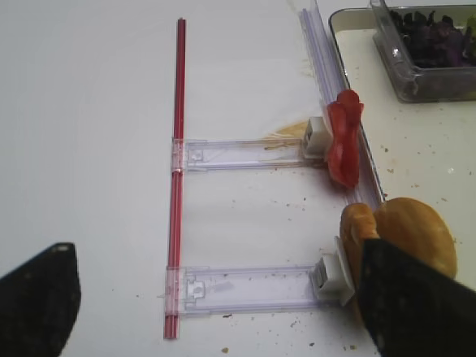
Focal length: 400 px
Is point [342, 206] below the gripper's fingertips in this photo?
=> No.
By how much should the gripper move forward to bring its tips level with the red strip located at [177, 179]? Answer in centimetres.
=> The fingertips would come level with the red strip located at [177, 179] after a forward move of 26.1 cm.
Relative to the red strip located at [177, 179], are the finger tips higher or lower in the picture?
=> In the picture, the finger tips appear lower than the red strip located at [177, 179].
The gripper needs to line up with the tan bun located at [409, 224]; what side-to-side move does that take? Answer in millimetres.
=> Lining my fingers up with the tan bun located at [409, 224] takes a sideways move of 130 mm to the right.
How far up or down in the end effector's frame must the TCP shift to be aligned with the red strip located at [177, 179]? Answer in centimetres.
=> The TCP, moving up or down in the gripper's frame to center on the red strip located at [177, 179], needs to go 7.6 cm down.
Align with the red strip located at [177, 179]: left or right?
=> Aligning the TCP with the red strip located at [177, 179] requires a shift to the left.
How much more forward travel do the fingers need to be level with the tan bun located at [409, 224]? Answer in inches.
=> To be level with the tan bun located at [409, 224], the gripper must still advance 5.3 in.
